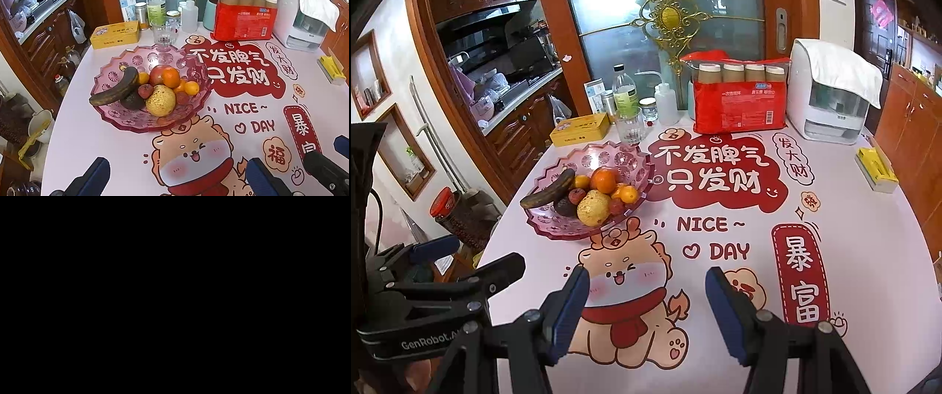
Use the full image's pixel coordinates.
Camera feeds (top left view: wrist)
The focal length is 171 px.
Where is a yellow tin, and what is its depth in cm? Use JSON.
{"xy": [115, 34], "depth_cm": 54.1}
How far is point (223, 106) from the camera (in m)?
0.42
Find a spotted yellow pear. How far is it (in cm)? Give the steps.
Pixel: (161, 100)
Edges: (153, 115), (170, 88)
Apparent span = √((170 - 153)² + (115 - 88)²) = 32 px
True span ≈ 6.7 cm
Distance = focal length · true span / apparent span = 171 · 6.7 / 32 = 35.8 cm
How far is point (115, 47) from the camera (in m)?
0.57
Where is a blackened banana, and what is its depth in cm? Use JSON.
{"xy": [117, 90], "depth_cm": 32.6}
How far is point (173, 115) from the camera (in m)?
0.36
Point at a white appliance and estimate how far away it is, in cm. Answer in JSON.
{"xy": [301, 21], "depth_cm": 46.6}
